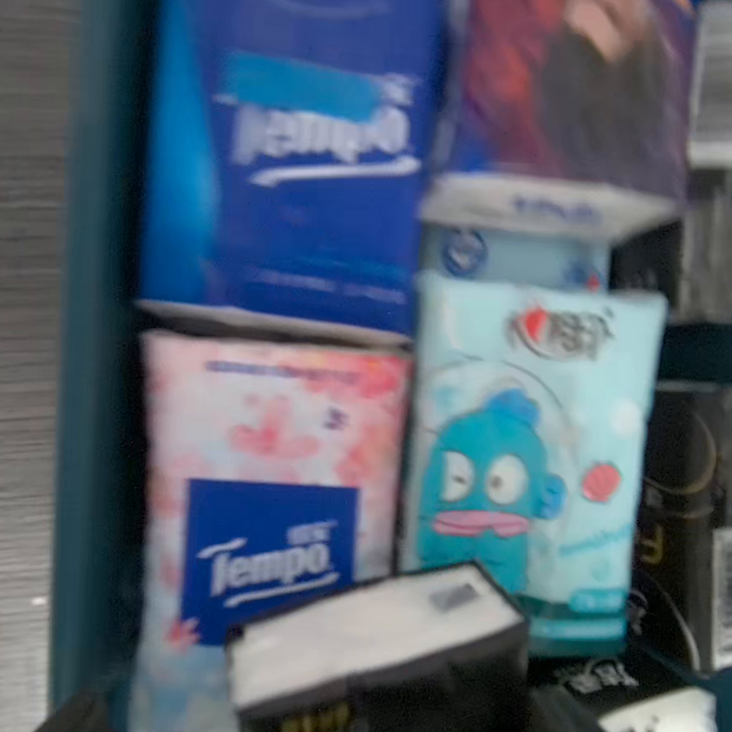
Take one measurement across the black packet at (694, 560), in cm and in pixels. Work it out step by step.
True span: about 6.1 cm
Edge pixels: (689, 668), (703, 383)
Apparent span = sqrt((703 - 689)^2 + (668 - 383)^2) = 285 px
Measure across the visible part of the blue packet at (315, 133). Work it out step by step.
True span: about 4.9 cm
Edge pixels: (151, 120), (429, 142)
Apparent span = sqrt((429 - 151)^2 + (142 - 120)^2) = 279 px
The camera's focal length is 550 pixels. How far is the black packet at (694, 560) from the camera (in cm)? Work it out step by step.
Depth = focal length * true span / apparent span = 550 * 6.1 / 285 = 11.8 cm
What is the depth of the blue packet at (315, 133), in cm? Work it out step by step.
Depth = focal length * true span / apparent span = 550 * 4.9 / 279 = 9.7 cm
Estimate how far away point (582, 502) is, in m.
0.110
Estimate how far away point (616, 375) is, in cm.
10.9
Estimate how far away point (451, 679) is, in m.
0.080
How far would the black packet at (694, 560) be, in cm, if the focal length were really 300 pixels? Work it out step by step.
Depth = focal length * true span / apparent span = 300 * 6.1 / 285 = 6.4 cm
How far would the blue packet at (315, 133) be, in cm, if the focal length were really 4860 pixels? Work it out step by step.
Depth = focal length * true span / apparent span = 4860 * 4.9 / 279 = 85.4 cm
